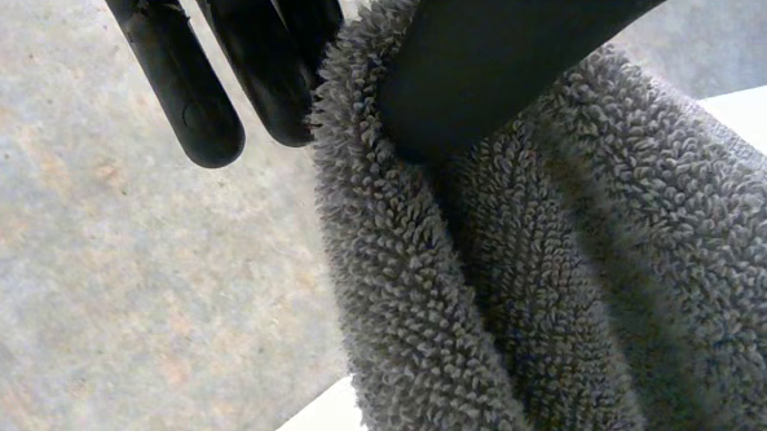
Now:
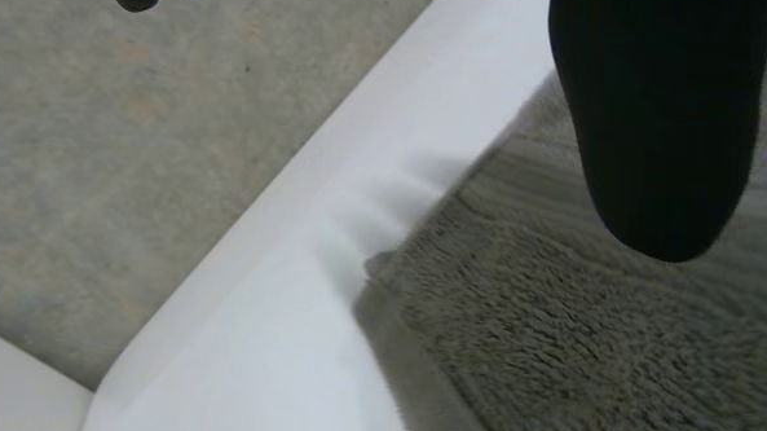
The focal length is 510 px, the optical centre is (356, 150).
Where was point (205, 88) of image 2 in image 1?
[224, 360]
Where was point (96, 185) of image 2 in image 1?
[115, 425]
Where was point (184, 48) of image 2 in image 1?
[218, 326]
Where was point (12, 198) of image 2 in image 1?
[47, 425]
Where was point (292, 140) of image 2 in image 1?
[280, 414]
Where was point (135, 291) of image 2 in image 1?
out of view
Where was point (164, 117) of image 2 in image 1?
[187, 377]
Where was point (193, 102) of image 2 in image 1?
[212, 370]
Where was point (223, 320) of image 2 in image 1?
out of view
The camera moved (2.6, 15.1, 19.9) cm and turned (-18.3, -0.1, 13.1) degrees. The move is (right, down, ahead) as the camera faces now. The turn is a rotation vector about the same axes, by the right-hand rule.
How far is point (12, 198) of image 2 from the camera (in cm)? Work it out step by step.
Same point in image 1: (47, 425)
Lens distortion: small
With the camera's turn undone = (47, 425) rotated by (18.3, 0.1, -13.1) degrees = (130, 294)
Shift in x = 130 − 12 = 118 px
Pixels from centre = 130 − 356 = -226 px
Depth = (focal length × move right − pixels from centre × move ahead) / shift = (510 × 2.6 − (-226) × 19.9) / 118 = (1326 − (-4497.4)) / 118 = 5823.4 / 118 = 49.4 cm
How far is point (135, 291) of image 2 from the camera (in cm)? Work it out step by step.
Same point in image 1: out of view, so can't triangulate
Depth by eye ≈ 53.3 cm
